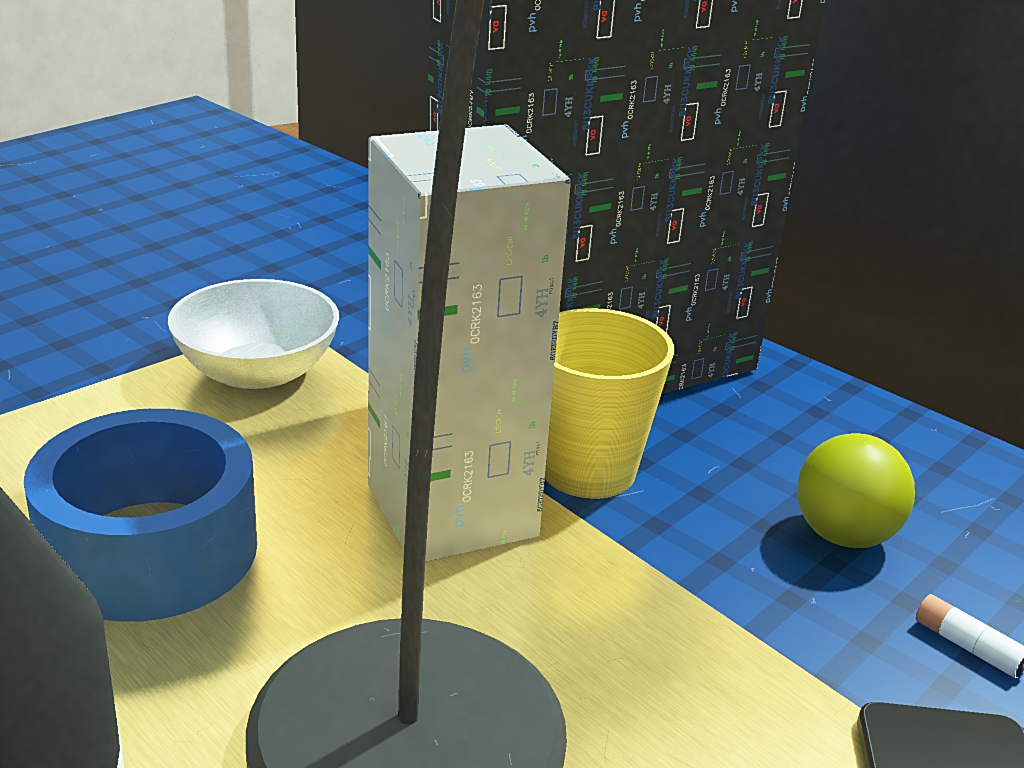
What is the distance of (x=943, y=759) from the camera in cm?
50.8

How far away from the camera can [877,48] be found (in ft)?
2.753

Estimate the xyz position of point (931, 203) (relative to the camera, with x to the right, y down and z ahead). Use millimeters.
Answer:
(280, -121, 852)

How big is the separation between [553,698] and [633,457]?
17.5cm

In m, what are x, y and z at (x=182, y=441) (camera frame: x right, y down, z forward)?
(-0.159, 0.028, 0.615)

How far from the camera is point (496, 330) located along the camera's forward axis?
0.556 meters

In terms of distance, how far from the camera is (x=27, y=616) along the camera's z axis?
0.262 meters

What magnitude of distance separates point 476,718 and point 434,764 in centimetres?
2.9

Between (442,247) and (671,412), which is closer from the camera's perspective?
(442,247)

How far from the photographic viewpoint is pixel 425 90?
3.748 feet

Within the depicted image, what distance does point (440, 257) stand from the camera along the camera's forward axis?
1.300 feet

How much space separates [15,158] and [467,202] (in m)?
0.629

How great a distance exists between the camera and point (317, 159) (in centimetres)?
104.7

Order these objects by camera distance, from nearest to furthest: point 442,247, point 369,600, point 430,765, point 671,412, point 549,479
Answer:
point 442,247
point 430,765
point 369,600
point 549,479
point 671,412

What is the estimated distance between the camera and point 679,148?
668mm

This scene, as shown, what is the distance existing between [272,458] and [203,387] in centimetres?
8.4

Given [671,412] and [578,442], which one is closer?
[578,442]
